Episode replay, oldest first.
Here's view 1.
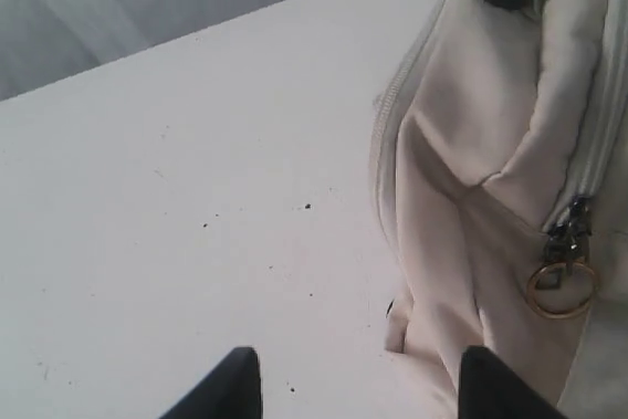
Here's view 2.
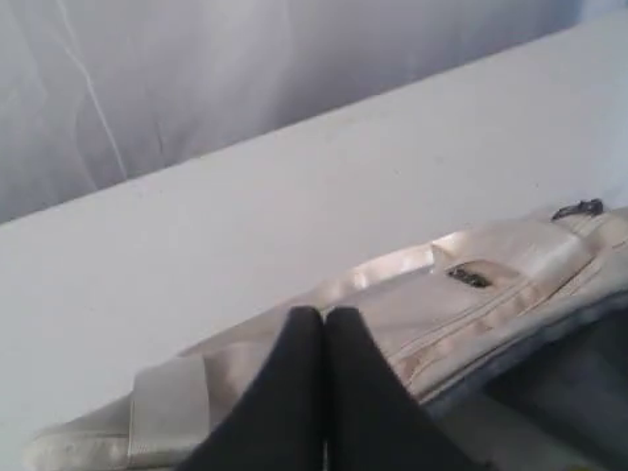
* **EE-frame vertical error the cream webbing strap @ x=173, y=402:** Down 7.1 in
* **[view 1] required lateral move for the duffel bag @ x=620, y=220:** Right
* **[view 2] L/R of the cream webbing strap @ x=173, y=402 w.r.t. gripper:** Left
